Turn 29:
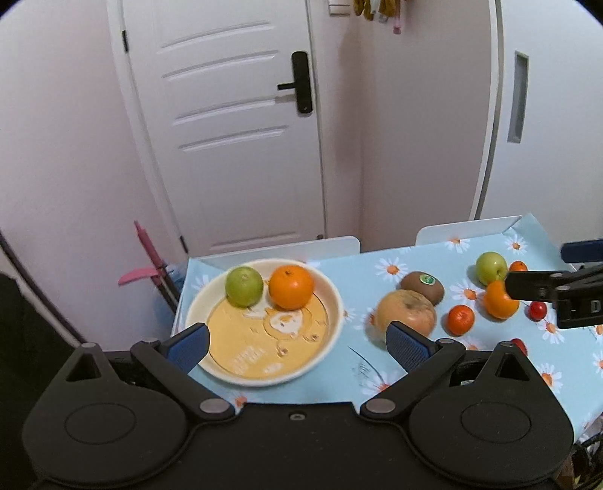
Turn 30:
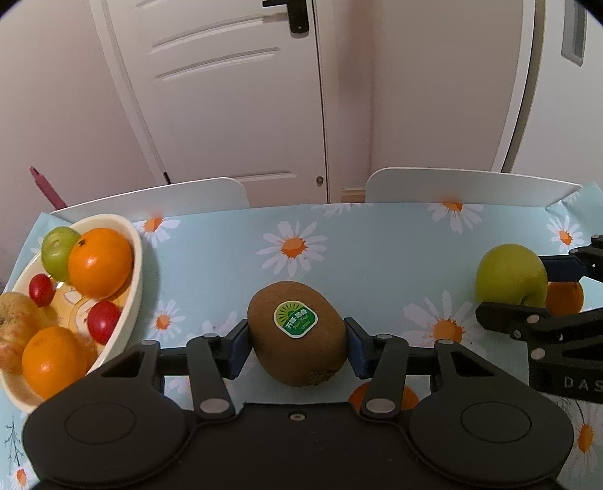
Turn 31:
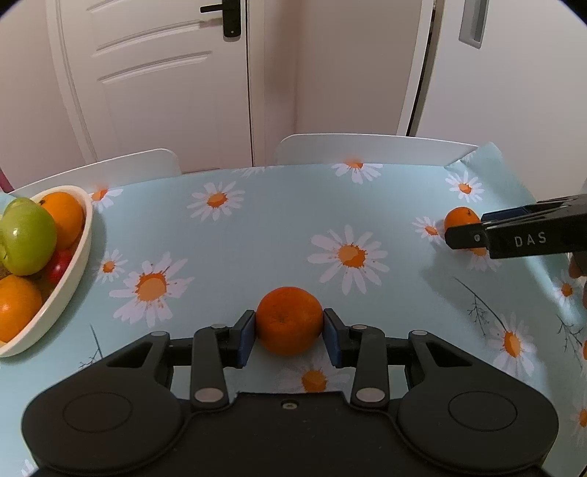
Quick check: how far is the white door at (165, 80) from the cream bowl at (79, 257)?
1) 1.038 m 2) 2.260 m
1)
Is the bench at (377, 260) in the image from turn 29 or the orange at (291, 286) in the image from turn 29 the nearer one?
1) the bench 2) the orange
2)
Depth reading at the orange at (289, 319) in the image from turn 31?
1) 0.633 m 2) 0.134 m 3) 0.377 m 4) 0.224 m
2)
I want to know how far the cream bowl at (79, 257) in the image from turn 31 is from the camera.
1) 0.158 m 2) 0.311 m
1)
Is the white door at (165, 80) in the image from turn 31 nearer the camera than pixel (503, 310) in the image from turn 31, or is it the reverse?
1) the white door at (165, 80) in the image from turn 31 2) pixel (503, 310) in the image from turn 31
2)
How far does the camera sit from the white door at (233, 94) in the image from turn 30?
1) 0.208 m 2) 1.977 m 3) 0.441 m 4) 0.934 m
4)
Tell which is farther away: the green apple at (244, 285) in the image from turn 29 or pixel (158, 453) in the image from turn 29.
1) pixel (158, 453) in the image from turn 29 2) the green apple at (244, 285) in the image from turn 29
2)
